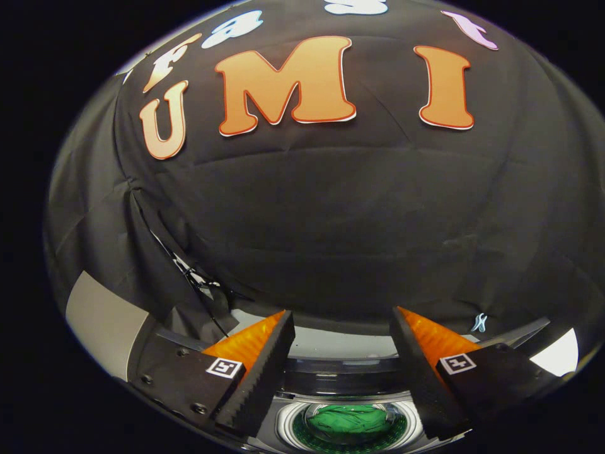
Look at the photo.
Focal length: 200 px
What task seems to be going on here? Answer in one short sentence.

A two-fingered gripper is being held with its jaws open, not yet grasping anything.

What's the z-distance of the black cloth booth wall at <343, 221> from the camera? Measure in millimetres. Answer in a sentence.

The camera depth at the black cloth booth wall at <343, 221> is 613 millimeters.

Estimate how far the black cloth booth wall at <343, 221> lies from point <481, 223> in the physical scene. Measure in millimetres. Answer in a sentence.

Between point <481, 223> and the black cloth booth wall at <343, 221>, the distance is 490 millimeters.

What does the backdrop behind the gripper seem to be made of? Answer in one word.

Fabric

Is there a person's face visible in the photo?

No, there's no face in view.

